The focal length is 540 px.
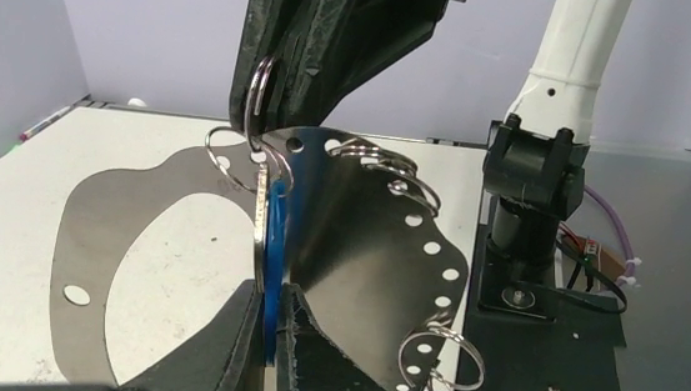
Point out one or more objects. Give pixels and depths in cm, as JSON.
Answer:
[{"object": "blue-tagged key", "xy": [274, 252], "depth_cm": 12.9}]

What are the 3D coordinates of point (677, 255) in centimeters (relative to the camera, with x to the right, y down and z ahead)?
(35.0, 6.5, 60.2)

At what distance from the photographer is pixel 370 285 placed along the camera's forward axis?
0.519 feet

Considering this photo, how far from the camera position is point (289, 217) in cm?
14.3

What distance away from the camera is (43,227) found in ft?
2.085

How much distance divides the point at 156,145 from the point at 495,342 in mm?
575

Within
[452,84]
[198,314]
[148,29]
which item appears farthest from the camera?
[148,29]

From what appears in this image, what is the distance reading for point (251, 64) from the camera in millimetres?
129

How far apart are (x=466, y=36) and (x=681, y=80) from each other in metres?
0.278

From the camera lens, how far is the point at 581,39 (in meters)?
0.471

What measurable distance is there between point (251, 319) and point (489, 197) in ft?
2.010

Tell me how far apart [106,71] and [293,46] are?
3.197 ft

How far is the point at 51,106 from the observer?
0.934 metres

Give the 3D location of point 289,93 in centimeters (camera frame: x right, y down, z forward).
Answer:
(-1.4, -2.4, 13.1)

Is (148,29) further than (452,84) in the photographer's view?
Yes

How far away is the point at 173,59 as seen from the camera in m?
0.931

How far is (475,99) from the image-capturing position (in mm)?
831
